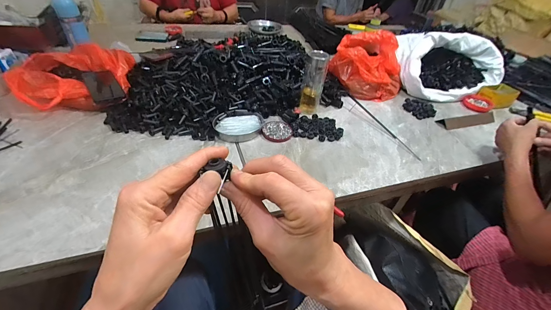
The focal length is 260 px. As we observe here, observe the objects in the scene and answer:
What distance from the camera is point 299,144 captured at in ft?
2.22

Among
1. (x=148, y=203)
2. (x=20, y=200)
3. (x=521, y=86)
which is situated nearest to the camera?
(x=148, y=203)

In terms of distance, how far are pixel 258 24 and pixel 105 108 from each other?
0.93 meters

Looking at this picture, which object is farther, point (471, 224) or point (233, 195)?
point (471, 224)

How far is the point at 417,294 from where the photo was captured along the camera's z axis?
0.57m

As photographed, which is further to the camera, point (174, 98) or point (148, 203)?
point (174, 98)

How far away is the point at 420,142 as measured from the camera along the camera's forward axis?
72.7cm

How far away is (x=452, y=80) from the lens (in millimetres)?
924

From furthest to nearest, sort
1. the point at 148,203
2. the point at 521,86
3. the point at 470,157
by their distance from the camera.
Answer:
1. the point at 521,86
2. the point at 470,157
3. the point at 148,203

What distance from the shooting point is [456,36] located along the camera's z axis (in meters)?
0.90

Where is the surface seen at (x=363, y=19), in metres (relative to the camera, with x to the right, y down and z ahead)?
(0.584, -0.899, 1.705)

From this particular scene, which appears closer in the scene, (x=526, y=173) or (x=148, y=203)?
(x=148, y=203)

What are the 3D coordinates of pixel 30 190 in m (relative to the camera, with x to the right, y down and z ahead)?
(-0.462, 0.068, 0.484)

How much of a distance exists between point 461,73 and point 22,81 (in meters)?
1.31

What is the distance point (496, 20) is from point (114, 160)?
2.52 m

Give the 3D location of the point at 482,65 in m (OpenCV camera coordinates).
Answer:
(0.769, -0.331, 0.950)

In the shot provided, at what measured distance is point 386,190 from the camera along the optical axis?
598mm

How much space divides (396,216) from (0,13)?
126.9 centimetres

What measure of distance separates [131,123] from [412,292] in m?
0.78

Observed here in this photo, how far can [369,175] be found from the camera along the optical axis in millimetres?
611

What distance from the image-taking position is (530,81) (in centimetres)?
89.4

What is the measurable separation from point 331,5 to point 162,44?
1.22 metres

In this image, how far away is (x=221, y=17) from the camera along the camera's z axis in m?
1.42
